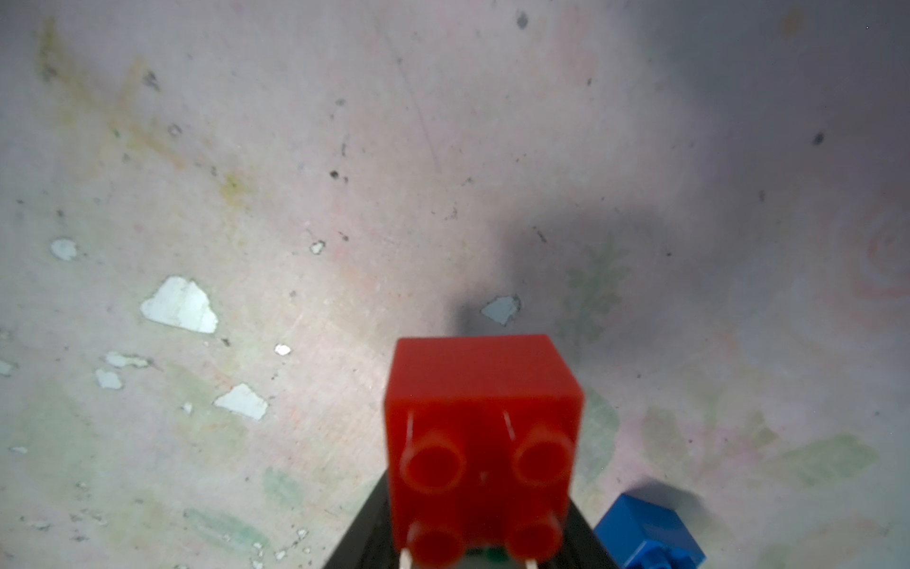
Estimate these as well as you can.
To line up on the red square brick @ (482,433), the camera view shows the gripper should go up.
